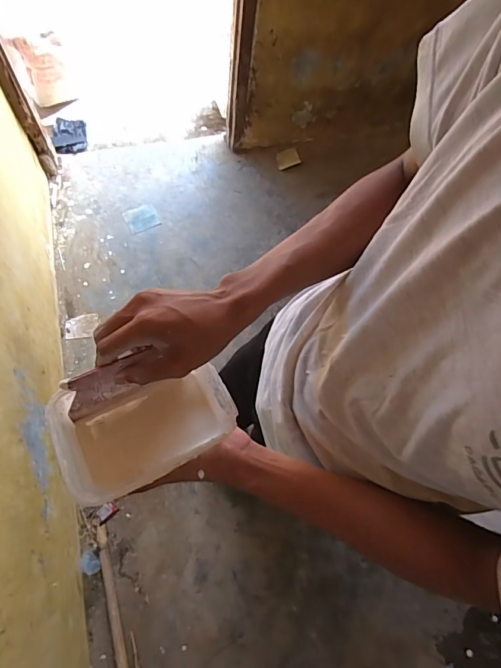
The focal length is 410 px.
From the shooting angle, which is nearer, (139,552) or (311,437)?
(311,437)

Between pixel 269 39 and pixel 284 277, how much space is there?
1443mm

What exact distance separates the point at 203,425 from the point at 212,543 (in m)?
1.091

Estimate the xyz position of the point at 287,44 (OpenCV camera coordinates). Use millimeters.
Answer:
(125, -1026, 1514)

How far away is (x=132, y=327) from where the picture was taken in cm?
34.6

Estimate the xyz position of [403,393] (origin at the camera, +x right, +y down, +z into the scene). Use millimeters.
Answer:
(124, 49, 347)

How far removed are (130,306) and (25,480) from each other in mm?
862

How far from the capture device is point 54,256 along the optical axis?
1604 mm

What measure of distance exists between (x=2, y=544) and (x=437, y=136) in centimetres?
102.4

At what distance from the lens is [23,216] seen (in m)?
1.363

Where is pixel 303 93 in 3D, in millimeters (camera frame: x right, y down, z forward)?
(209, -963, 1711)

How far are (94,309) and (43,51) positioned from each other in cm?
111.8

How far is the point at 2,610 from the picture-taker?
30.75 inches

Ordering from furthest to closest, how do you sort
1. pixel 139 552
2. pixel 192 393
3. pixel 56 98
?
pixel 56 98, pixel 139 552, pixel 192 393

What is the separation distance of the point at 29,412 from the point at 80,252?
31.03 inches

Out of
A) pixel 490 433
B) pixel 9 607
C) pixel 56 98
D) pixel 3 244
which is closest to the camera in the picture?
pixel 490 433

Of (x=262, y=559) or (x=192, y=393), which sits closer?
(x=192, y=393)

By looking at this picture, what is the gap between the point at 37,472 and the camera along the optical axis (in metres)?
1.094

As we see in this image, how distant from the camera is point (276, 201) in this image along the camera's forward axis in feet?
5.927

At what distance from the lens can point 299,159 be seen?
6.270ft

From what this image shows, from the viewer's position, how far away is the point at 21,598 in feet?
2.817

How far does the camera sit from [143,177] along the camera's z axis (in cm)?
179.7

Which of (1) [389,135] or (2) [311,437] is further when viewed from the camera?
(1) [389,135]
